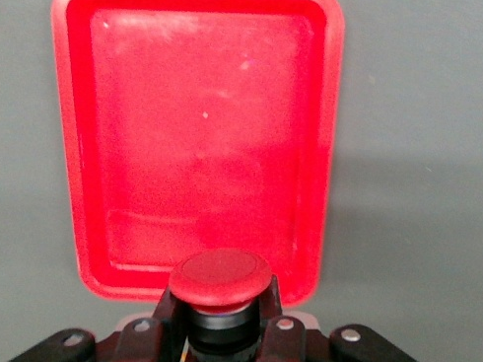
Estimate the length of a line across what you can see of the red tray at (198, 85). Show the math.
True size ≈ 26.8 cm
Edge pixels: (64, 136), (331, 145)
Size in pixels = √((331 - 64)² + (145 - 136)²) = 267 px
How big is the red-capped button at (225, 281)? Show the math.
True size ≈ 3.8 cm
Edge pixels: (170, 281), (269, 281)
Size in pixels = 269 - 170 = 99 px
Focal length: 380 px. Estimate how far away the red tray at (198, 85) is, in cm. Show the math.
Distance from the camera = focal length · true size / size in pixels = 380 · 26.8 / 267 = 38.1 cm
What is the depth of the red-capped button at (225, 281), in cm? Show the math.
Distance from the camera = focal length · true size / size in pixels = 380 · 3.8 / 99 = 14.6 cm
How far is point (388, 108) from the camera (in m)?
0.391
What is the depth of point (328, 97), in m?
0.366
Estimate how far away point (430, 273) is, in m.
0.445
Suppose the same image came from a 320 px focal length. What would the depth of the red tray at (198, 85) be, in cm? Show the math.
Distance from the camera = focal length · true size / size in pixels = 320 · 26.8 / 267 = 32.1 cm
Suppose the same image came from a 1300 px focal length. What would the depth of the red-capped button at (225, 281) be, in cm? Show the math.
Distance from the camera = focal length · true size / size in pixels = 1300 · 3.8 / 99 = 49.9 cm
